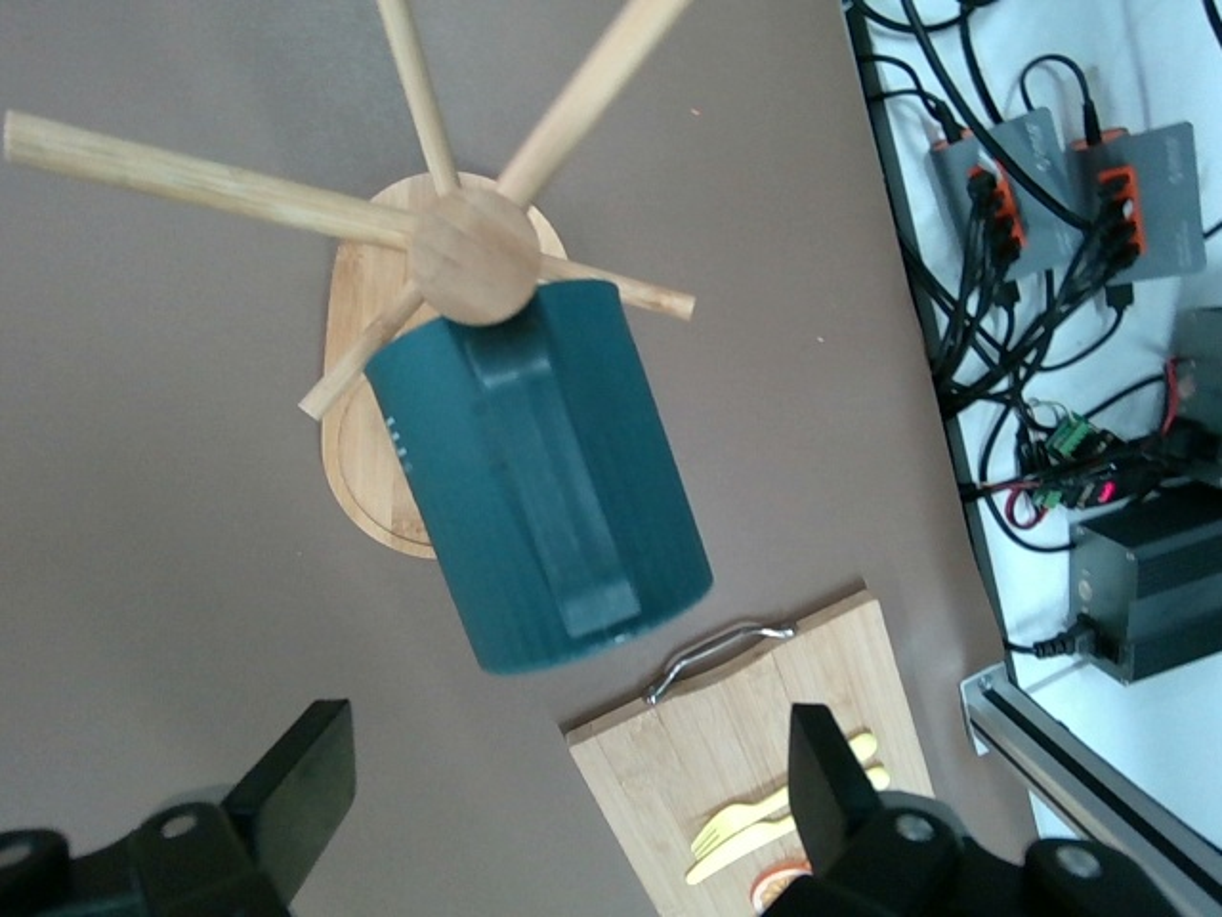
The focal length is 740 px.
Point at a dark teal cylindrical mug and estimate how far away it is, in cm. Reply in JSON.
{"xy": [524, 425], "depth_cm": 17.6}
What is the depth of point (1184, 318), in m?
0.53
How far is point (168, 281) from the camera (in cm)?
37.9
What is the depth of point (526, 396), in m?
0.17
